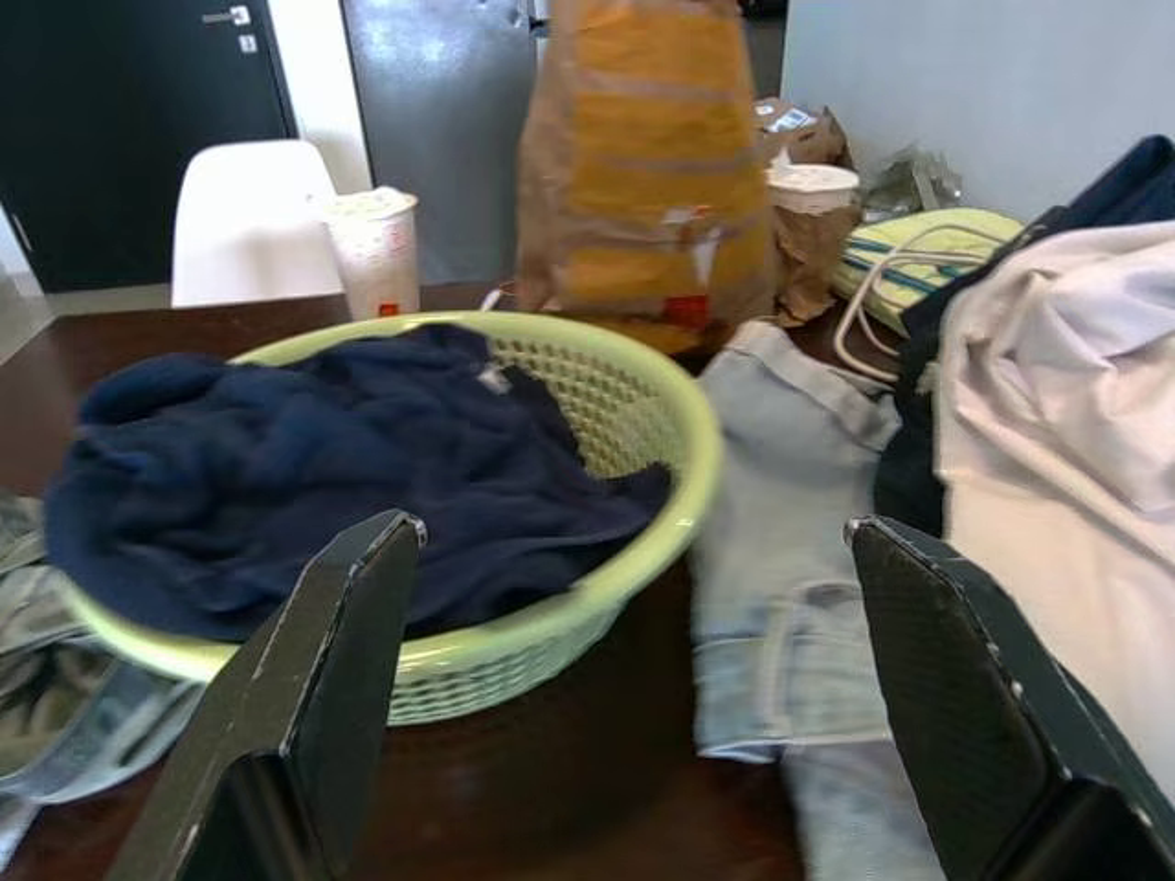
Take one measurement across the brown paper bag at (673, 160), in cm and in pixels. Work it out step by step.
Actual size ≈ 17.8 cm
Edges: (520, 160), (757, 160)
Size in the image = 757 - 520 = 237 px
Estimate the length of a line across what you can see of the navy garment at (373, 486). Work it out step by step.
Actual size ≈ 24.7 cm
Edges: (46, 524), (580, 462)
Size in the image = √((580 - 46)² + (524 - 462)²) = 538 px
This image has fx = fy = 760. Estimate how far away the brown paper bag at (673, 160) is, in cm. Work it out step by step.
Distance from the camera = focal length × actual size / size in the image = 760 × 17.8 / 237 = 57.1 cm
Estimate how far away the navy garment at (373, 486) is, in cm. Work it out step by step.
Distance from the camera = focal length × actual size / size in the image = 760 × 24.7 / 538 = 34.9 cm
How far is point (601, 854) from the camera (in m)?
0.300
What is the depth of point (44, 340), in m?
0.749
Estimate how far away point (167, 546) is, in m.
0.323
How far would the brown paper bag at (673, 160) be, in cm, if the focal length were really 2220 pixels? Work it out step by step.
Distance from the camera = focal length × actual size / size in the image = 2220 × 17.8 / 237 = 166.7 cm
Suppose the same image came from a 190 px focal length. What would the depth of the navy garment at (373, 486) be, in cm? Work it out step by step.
Distance from the camera = focal length × actual size / size in the image = 190 × 24.7 / 538 = 8.7 cm
